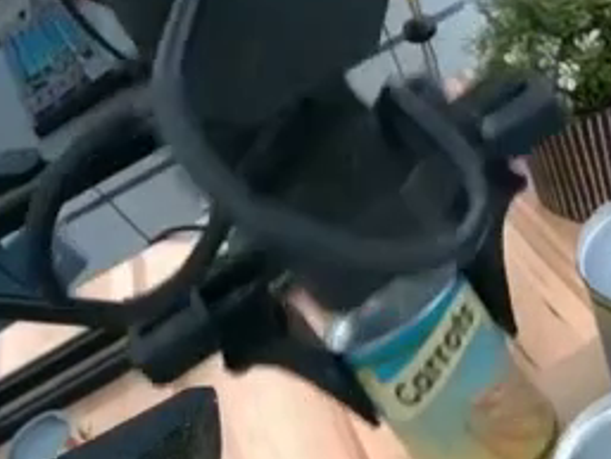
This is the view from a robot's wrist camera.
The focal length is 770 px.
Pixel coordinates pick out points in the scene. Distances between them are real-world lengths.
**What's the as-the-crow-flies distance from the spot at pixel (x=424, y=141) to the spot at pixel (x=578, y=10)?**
They're about 14.3 inches apart.

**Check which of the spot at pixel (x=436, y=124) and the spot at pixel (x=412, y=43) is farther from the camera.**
The spot at pixel (x=412, y=43), I'd say.

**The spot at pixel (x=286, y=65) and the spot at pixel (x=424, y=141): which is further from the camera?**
The spot at pixel (x=424, y=141) lies farther out.

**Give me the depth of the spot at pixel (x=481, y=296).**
Somewhere near 12.6 inches.

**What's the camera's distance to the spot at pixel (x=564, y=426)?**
The depth is 14.1 inches.

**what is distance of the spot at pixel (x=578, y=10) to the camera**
I'd estimate 21.3 inches.

